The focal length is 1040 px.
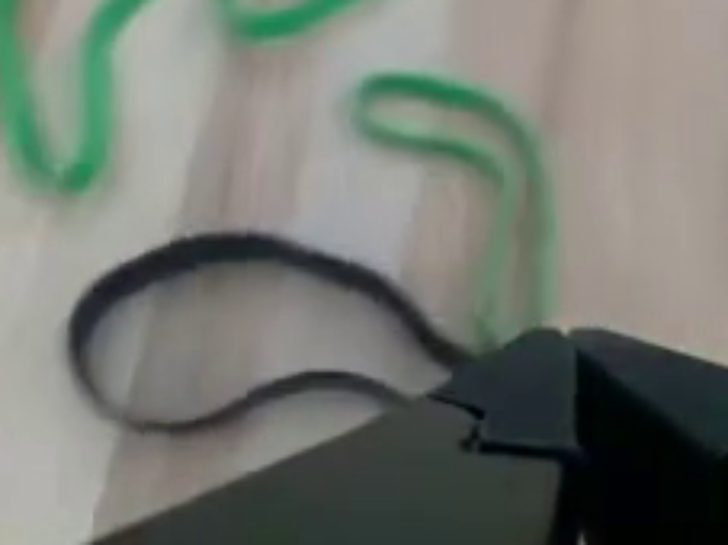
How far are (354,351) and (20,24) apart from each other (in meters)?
0.100

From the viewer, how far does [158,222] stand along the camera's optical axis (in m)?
0.215

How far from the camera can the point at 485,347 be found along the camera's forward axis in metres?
0.212

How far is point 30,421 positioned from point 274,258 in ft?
0.179

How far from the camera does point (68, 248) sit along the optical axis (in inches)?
8.35

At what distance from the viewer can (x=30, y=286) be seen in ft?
0.689

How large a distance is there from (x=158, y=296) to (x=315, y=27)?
0.224 ft

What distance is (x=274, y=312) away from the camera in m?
0.211

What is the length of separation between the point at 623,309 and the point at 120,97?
11.5 cm

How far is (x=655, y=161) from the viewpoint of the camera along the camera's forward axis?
0.225 meters

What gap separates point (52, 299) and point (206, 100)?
0.168 feet

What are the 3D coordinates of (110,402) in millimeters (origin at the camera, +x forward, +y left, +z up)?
(205, 47, -24)

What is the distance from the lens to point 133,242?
21.3 centimetres

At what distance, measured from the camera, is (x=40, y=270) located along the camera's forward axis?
211 mm

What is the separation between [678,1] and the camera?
0.776 ft

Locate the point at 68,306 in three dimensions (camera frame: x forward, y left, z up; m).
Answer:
(0.209, 0.057, -0.006)

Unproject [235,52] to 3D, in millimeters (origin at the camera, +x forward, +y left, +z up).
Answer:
(226, 27, 48)

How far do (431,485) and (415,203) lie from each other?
0.160 m
